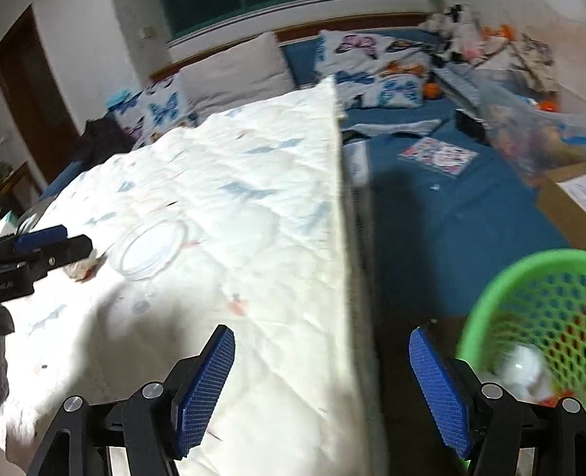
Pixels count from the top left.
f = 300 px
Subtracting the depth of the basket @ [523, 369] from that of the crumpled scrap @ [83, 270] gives 2.6 inches.
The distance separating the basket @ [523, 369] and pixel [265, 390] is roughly 11.8 inches.
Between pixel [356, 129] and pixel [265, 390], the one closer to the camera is pixel [265, 390].
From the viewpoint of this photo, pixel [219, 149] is 18.9 inches away.
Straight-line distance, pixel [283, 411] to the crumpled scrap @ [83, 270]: 12.2 inches.
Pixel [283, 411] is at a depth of 6.3 inches.
